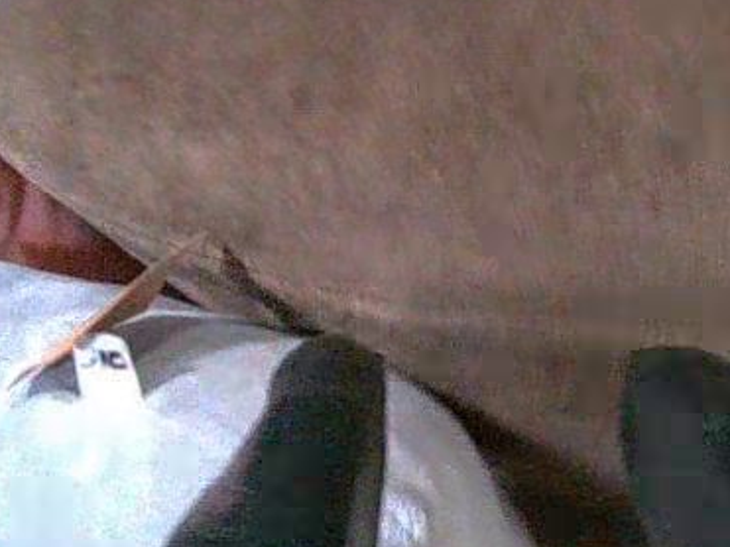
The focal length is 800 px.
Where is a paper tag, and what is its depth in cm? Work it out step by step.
Location: (103, 349)
Edges: (100, 335), (112, 403)
Size in pixels = sqrt((112 - 100)^2 + (403 - 335)^2) = 69 px
True size: about 1.8 cm
Distance from the camera = focal length * true size / size in pixels = 800 * 1.8 / 69 = 20.9 cm
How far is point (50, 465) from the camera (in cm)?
19.5
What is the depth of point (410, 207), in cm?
16.9
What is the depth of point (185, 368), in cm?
19.8
